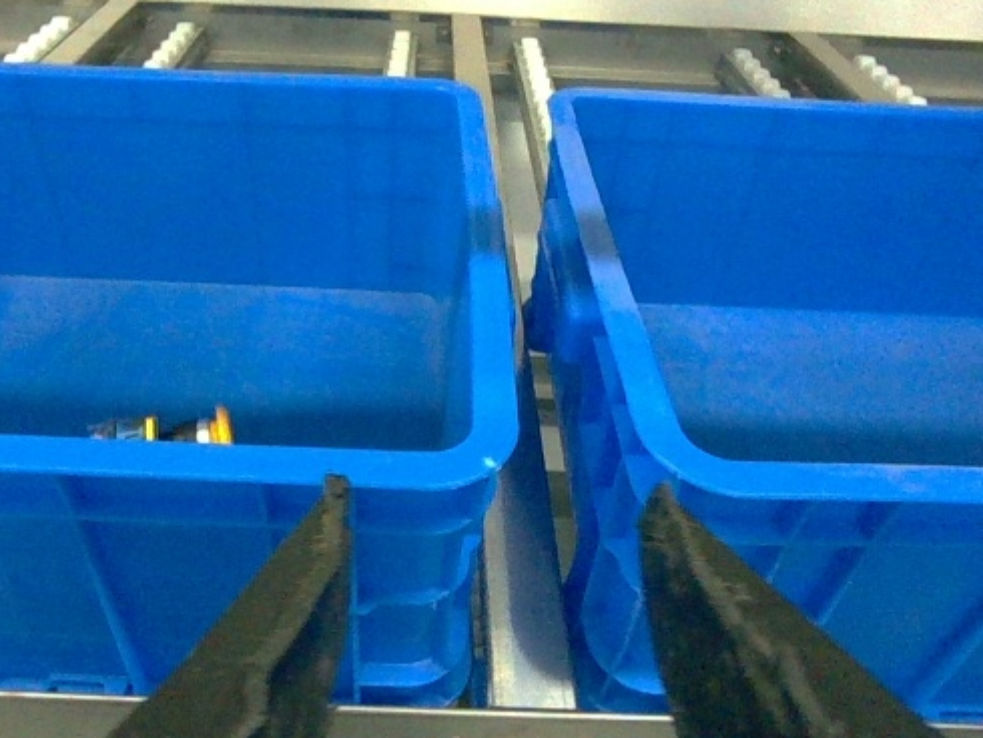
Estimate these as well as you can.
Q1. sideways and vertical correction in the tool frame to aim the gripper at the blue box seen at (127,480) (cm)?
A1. 9.9 cm left, 9.0 cm down.

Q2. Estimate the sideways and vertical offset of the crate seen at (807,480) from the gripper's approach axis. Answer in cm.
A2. 10.8 cm right, 8.9 cm down.

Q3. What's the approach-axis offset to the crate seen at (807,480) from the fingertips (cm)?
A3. 11.7 cm.

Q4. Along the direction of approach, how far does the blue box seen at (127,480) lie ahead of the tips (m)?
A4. 0.114 m.

